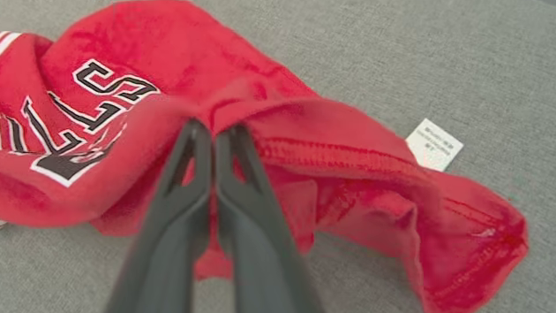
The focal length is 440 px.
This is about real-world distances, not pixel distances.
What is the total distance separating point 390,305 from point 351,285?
0.069 feet

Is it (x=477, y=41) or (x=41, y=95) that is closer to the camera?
(x=41, y=95)

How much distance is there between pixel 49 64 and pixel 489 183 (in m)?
0.300

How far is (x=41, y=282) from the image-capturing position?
0.284m

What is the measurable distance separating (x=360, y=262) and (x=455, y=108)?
0.115 metres

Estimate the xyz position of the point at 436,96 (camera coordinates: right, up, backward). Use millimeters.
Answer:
(100, 39, -299)

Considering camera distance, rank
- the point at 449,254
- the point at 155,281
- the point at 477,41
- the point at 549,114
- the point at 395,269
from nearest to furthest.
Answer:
the point at 155,281 < the point at 449,254 < the point at 395,269 < the point at 549,114 < the point at 477,41

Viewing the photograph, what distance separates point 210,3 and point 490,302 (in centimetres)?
27.0

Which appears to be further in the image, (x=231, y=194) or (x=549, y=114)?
(x=549, y=114)

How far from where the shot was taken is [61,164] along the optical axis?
0.804 feet

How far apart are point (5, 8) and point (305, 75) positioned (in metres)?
0.306

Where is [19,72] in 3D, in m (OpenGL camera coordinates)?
(-0.187, 0.060, -0.289)

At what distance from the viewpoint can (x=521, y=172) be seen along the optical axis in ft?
0.908

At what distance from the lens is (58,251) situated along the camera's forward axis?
0.288m

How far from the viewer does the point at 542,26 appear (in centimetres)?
32.7

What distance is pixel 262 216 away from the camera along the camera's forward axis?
7.8cm

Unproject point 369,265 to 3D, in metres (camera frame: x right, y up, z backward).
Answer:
(0.049, -0.058, -0.263)

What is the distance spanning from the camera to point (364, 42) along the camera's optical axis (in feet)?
1.053

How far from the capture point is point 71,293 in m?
0.278

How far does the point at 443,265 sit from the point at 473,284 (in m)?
0.020

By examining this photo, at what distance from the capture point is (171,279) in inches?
2.63

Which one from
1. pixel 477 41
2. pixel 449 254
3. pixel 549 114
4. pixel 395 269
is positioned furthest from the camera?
pixel 477 41
